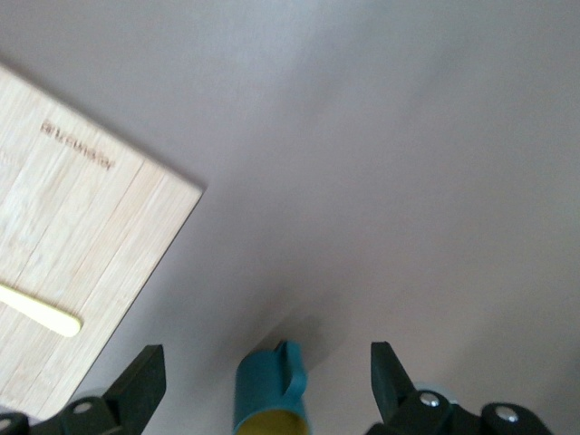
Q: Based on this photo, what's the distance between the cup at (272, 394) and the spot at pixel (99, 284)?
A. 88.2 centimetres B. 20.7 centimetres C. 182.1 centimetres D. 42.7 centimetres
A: B. 20.7 centimetres
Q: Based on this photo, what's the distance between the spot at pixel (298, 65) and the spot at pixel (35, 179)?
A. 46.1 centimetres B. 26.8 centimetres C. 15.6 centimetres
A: B. 26.8 centimetres
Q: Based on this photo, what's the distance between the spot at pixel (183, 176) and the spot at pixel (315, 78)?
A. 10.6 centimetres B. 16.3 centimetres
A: B. 16.3 centimetres
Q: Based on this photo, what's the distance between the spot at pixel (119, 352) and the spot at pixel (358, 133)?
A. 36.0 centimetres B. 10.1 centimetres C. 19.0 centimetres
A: A. 36.0 centimetres
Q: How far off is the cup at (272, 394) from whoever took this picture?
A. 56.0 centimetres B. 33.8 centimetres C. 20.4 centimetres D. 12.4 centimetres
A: B. 33.8 centimetres
